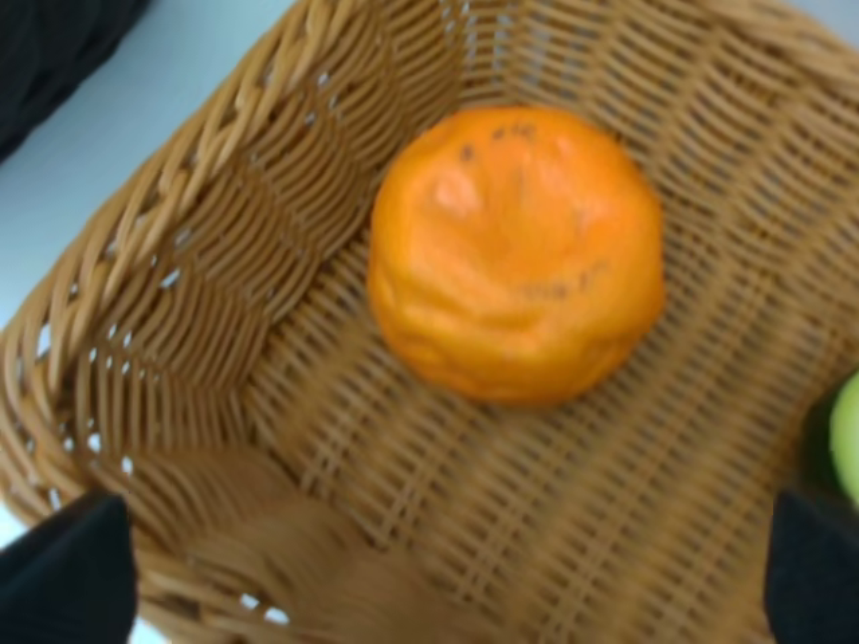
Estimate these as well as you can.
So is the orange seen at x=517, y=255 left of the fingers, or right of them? right
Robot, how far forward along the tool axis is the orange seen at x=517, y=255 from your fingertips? about 6.3 cm
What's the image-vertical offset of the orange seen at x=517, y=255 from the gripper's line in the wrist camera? 2.3 cm up
